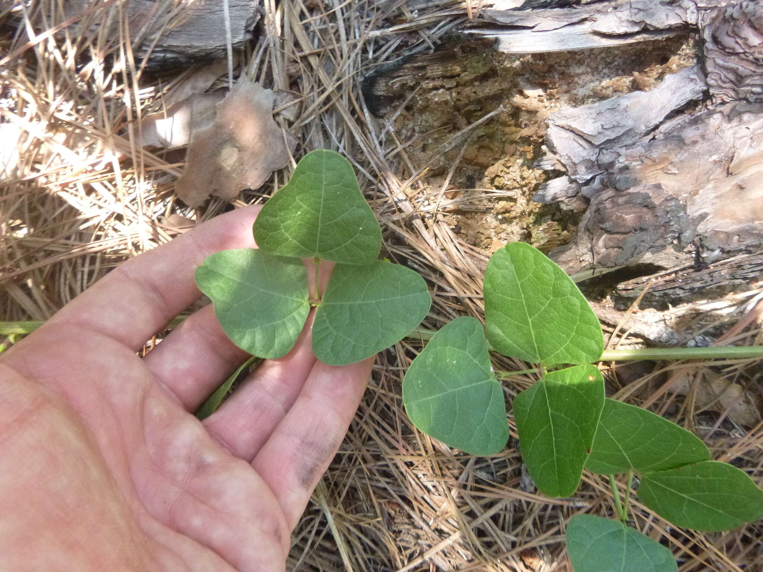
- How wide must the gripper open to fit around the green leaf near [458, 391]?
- 0.029 meters
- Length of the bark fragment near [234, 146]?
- 0.055 meters
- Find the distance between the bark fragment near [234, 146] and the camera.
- 0.235 meters
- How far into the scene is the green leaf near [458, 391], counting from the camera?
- 0.185 meters
